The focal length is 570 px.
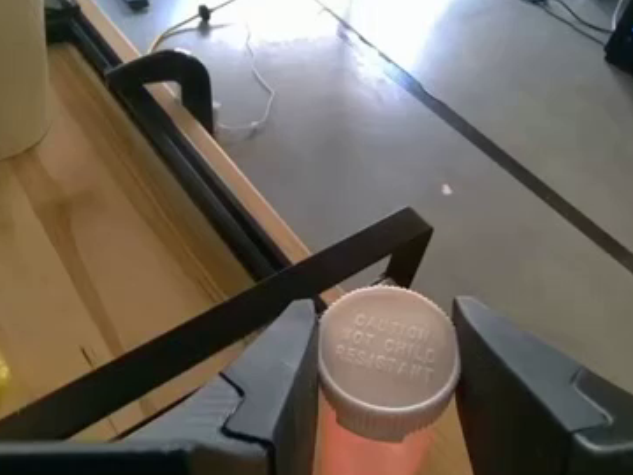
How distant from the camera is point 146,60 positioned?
0.45 meters

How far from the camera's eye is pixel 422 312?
0.10 m

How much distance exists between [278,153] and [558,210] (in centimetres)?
87.1

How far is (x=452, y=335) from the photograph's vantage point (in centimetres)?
9.9

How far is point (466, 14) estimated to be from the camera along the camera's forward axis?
249.3cm

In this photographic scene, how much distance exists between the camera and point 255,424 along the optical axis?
0.203ft

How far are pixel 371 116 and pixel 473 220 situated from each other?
526 mm

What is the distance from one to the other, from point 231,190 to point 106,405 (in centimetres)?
29.5

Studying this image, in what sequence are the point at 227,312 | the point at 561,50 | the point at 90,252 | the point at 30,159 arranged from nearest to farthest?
the point at 227,312 < the point at 90,252 < the point at 30,159 < the point at 561,50

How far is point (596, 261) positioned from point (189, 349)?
1.67 m

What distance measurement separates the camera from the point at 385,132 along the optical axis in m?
1.87

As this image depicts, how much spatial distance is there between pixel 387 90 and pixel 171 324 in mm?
1826

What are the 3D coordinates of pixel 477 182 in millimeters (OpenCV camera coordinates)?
(502, -173, 1755)

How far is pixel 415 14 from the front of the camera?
243.7 cm

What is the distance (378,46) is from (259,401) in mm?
2299

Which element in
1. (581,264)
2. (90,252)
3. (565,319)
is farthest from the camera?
(581,264)

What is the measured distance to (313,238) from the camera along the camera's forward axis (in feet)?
5.03

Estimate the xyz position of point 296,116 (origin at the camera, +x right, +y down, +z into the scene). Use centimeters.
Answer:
(-6.4, -39.6, 187.0)

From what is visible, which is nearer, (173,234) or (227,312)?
(227,312)

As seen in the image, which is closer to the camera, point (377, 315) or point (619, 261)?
point (377, 315)

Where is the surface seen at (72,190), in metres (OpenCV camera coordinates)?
(-0.170, -0.033, 0.402)

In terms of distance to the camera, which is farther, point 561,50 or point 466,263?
point 561,50

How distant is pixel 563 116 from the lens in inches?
81.01
